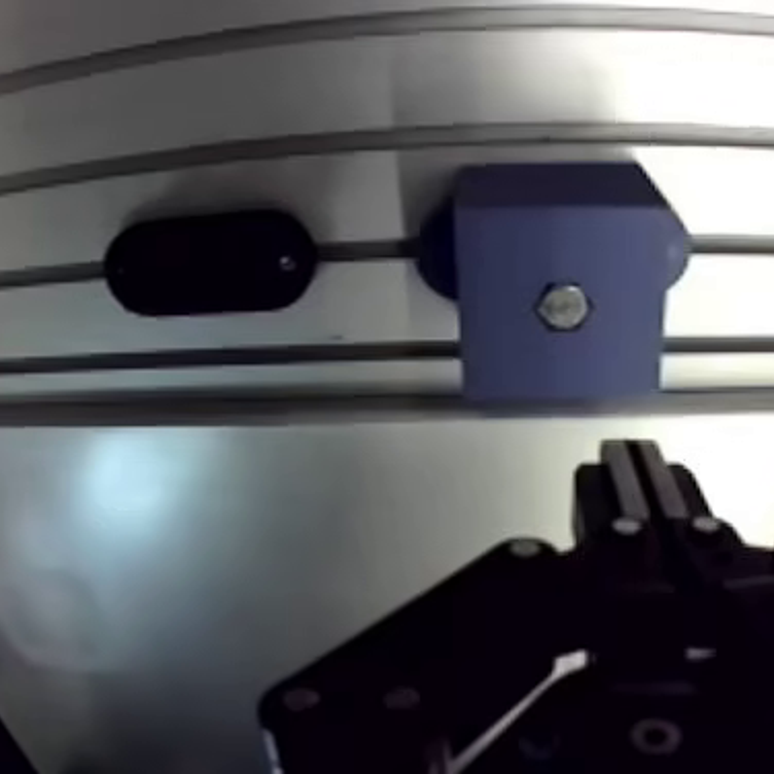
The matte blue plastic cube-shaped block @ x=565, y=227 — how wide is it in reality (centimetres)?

Approximately 7.7 cm.

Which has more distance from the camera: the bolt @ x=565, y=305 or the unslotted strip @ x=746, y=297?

The unslotted strip.

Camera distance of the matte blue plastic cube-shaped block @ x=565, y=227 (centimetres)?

Approximately 26.6 cm.

